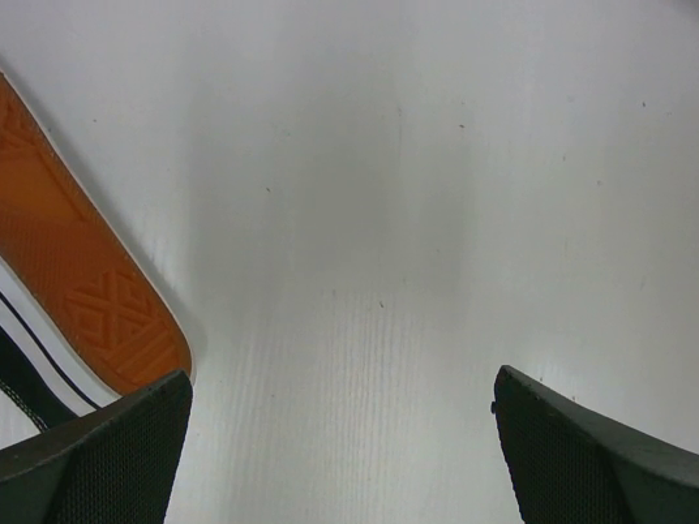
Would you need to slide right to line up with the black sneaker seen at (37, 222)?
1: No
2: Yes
1
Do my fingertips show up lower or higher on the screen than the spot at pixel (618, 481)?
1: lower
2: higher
2
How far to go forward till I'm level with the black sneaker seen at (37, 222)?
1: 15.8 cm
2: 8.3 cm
2
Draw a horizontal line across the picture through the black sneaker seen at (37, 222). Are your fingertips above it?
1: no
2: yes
1
